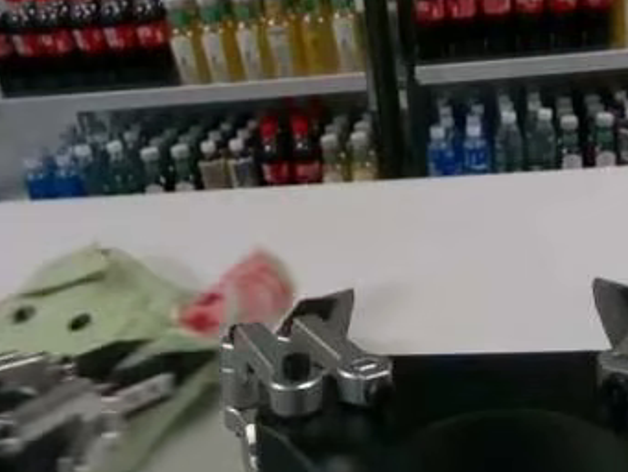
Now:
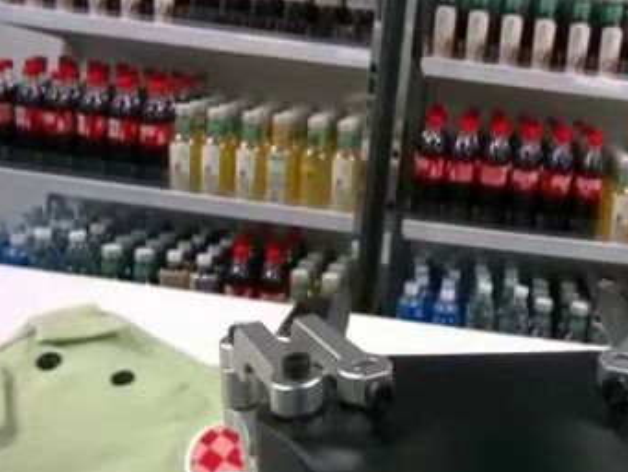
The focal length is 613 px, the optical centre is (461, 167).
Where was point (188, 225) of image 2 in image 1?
[214, 114]
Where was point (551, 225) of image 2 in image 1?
[564, 43]
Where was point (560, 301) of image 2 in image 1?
[586, 115]
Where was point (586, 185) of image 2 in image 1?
out of view
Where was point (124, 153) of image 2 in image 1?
[129, 60]
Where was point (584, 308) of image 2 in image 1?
[610, 118]
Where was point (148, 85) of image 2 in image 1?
out of view
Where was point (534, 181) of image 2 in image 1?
[540, 1]
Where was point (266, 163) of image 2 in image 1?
[267, 39]
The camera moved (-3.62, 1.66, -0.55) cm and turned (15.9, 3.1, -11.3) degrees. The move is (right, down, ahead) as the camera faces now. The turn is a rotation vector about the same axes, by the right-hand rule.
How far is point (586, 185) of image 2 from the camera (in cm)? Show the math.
Match in image 1: out of view, so can't triangulate
Estimated depth: about 133.5 cm
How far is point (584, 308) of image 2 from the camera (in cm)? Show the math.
Match in image 1: (610, 118)
Lens distortion: small
Corrected for the turn = (610, 118) rotated by (-15.9, -3.1, 11.3) degrees = (568, 316)
Parallax in x = 568 - 584 = -16 px
Pixels from centre = 568 - 461 = 107 px
Depth = (focal length * move right - pixels from centre * move ahead) / parallax = (613 * (-3.62) - 107 * (-0.55)) / (-16) = (-2219.06 - (-58.85)) / (-16) = -2160.21 / (-16) = 135.0 cm
